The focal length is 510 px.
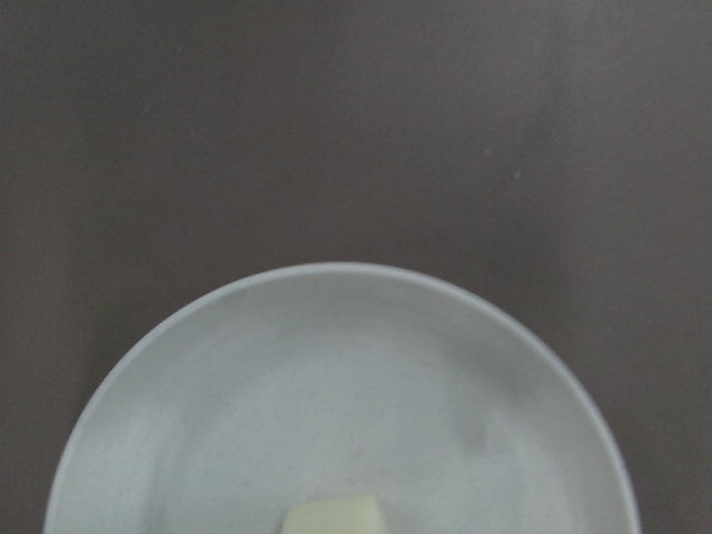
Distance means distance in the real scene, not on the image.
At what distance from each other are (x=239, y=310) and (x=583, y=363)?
0.420 feet

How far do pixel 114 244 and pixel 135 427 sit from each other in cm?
7.2

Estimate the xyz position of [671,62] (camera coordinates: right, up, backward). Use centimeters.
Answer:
(11.8, 7.6, -19.3)

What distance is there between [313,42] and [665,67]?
13.4 cm

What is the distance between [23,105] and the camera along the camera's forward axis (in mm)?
208

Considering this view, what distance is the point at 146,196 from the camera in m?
0.20

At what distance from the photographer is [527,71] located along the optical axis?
0.643 ft

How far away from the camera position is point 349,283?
6.99 inches

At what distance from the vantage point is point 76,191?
0.21 m

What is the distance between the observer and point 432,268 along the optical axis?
0.645 ft

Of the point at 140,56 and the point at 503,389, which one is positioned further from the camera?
the point at 140,56

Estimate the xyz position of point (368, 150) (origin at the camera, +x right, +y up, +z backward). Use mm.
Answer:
(4, 44, -199)

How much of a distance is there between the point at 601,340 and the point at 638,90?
95 mm

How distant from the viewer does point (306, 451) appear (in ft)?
0.63

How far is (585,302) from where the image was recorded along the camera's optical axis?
0.19 meters

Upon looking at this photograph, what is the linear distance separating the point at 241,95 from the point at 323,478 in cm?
15.1

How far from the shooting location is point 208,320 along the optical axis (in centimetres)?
18.0

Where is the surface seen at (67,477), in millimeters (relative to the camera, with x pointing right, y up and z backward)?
(-98, -72, -174)

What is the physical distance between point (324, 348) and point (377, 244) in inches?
1.76
